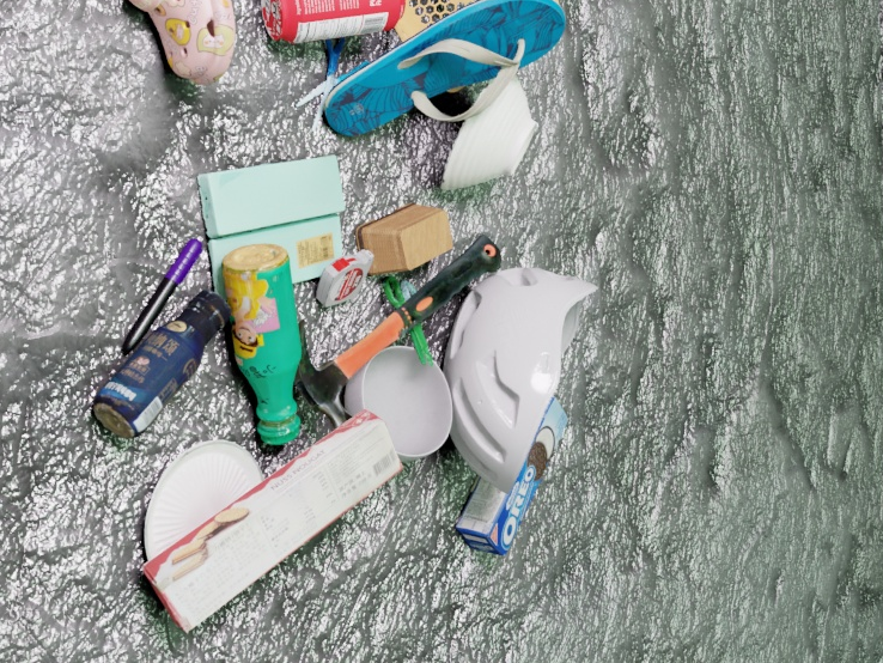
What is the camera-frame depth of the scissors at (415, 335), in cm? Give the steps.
Edges: (391, 275), (430, 365)
Actual span across the view ≈ 11.7 cm
Span in the image = √((430 - 391)² + (365 - 275)²) = 98 px
Focal length ≈ 1100 px
Depth = focal length · actual span / span in the image = 1100 · 11.7 / 98 = 131.3 cm
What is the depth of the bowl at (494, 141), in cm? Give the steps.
Edges: (441, 187), (530, 110)
Actual span across the view ≈ 14.5 cm
Span in the image = √((530 - 441)² + (187 - 110)²) = 118 px
Depth = focal length · actual span / span in the image = 1100 · 14.5 / 118 = 135.2 cm
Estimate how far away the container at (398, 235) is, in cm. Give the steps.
Edges: (360, 247), (445, 211)
Actual span across the view ≈ 11.0 cm
Span in the image = √((445 - 360)² + (247 - 211)²) = 92 px
Depth = focal length · actual span / span in the image = 1100 · 11.0 / 92 = 131.5 cm
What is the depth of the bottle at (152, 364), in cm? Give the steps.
Edges: (219, 296), (106, 429)
Actual span across the view ≈ 16.6 cm
Span in the image = √((219 - 106)² + (429 - 296)²) = 175 px
Depth = focal length · actual span / span in the image = 1100 · 16.6 / 175 = 104.3 cm
